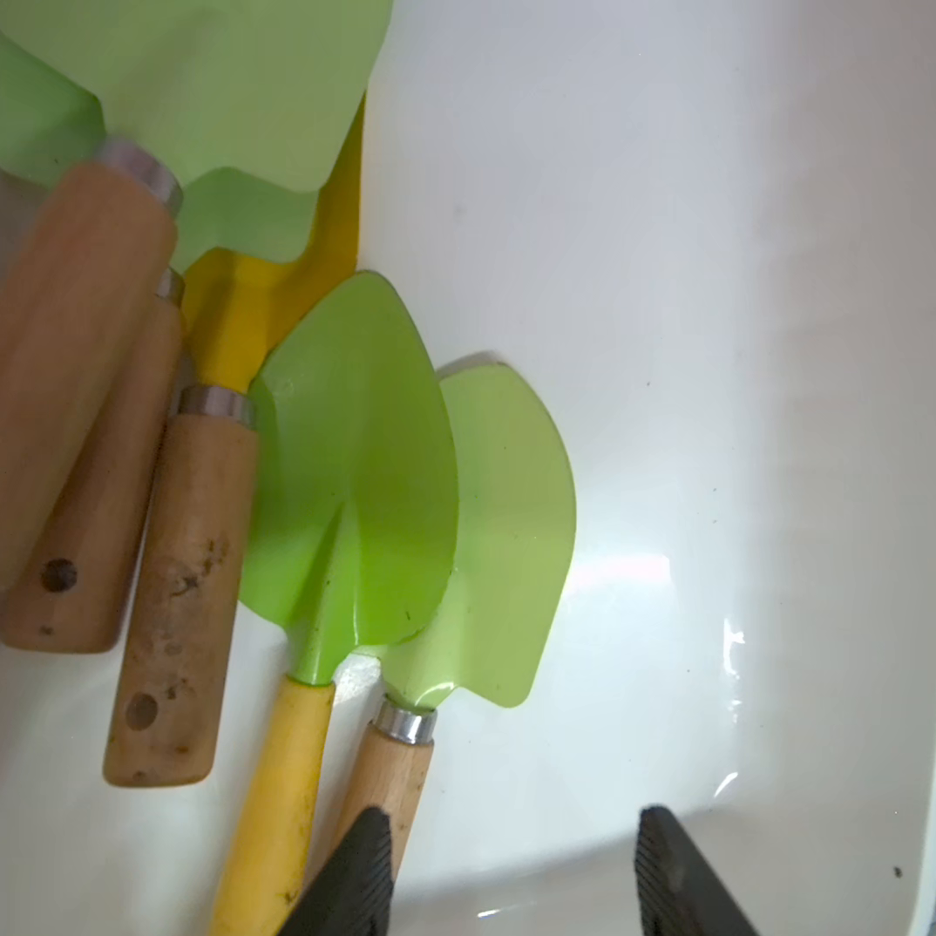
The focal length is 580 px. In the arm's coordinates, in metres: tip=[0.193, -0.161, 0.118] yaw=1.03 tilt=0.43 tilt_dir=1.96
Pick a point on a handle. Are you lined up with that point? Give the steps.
Handle: pixel (169, 699)
Going straight down, the gripper lands at: (435, 648)
Error right in the picture ≈ -0.063 m
Error up in the picture ≈ 0.009 m (measured in the arm's xy plane; from this camera angle, the point appears below the landing spot)
Picture right, in the arm's axes = (cos(yaw), sin(yaw)) = (cos(1.03), sin(1.03)) = (0.515, 0.857)
Picture up, in the arm's axes = (-sin(yaw), cos(yaw)) = (-0.857, 0.515)
Move = error right · picture right + error up · picture up = -0.063 · (0.515, 0.857) + 0.009 · (-0.857, 0.515) = (-0.040, -0.049) m
Goal = tip + move = (0.193, -0.161) + (-0.040, -0.049) = (0.153, -0.210) m
Distance to move = √((-0.040)² + (-0.049)²) = 0.063 m
Lined up (within 0.02 m)? 0.063 ≥ 0.02, so no
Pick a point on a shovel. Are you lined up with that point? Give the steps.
Shovel: pixel (477, 647)
Going straight down, the gripper lands at: (435, 648)
Error right in the picture ≈ 0.013 m
Error up in the picture ≈ 0.000 m
Picture right, in the arm's axes = (cos(yaw), sin(yaw)) = (cos(1.03), sin(1.03)) = (0.515, 0.857)
Picture up, in the arm's axes = (-sin(yaw), cos(yaw)) = (-0.857, 0.515)
Move = error right · picture right + error up · picture up = 0.013 · (0.515, 0.857) + 0.000 · (-0.857, 0.515) = (0.007, 0.011) m
Goal = tip + move = (0.193, -0.161) + (0.007, 0.011) = (0.200, -0.150) m
Distance to move = √(0.007² + 0.011²) = 0.013 m
Lined up (within 0.02 m)? 0.013 < 0.02, so yes
